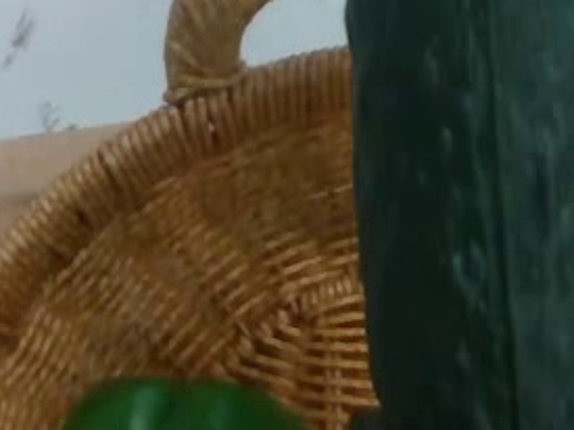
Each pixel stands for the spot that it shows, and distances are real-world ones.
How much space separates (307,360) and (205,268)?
0.041 metres

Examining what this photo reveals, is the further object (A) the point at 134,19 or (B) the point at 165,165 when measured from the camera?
(A) the point at 134,19

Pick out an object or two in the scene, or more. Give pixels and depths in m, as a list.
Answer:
- cucumber (493,213): 0.141 m
- basket (142,255): 0.342 m

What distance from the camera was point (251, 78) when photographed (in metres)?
0.319

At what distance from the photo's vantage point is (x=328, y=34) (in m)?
0.400

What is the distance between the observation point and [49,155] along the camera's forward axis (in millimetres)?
399

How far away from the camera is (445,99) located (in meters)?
0.141

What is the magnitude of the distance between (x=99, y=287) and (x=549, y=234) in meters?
0.216

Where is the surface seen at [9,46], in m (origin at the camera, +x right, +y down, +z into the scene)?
(-0.091, -0.055, 0.418)

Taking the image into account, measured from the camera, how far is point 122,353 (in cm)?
34.9

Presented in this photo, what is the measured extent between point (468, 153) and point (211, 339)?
224 mm

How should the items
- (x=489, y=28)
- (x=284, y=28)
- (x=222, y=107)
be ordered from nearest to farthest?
(x=489, y=28), (x=222, y=107), (x=284, y=28)

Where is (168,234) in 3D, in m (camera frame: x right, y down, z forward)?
(-0.032, 0.005, 0.341)

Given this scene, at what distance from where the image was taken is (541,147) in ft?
0.462

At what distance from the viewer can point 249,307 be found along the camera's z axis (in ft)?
1.169

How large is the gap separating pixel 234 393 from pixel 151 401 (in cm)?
2.3

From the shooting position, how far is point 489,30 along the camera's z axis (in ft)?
0.456

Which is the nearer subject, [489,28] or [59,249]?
[489,28]
